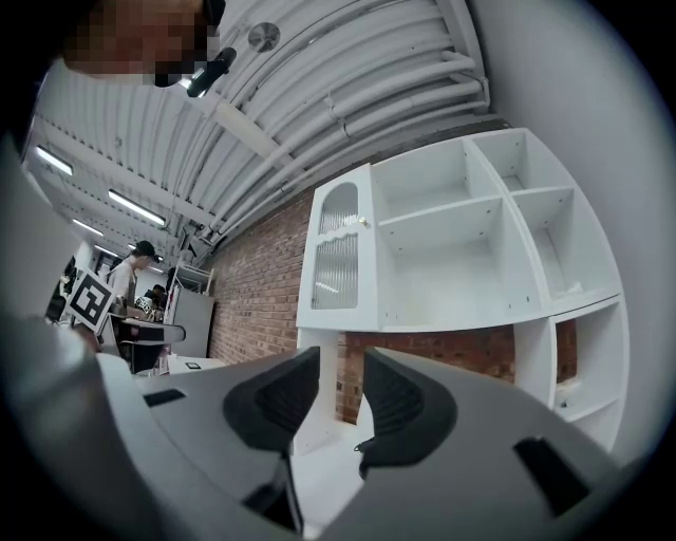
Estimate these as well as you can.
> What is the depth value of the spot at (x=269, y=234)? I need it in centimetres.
162.0 cm.
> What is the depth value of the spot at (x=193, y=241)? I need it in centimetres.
263.3 cm.
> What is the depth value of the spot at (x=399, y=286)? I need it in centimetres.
63.4 cm.
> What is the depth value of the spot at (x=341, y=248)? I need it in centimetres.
53.6 cm.
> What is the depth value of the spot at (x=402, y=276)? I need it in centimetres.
64.4 cm.
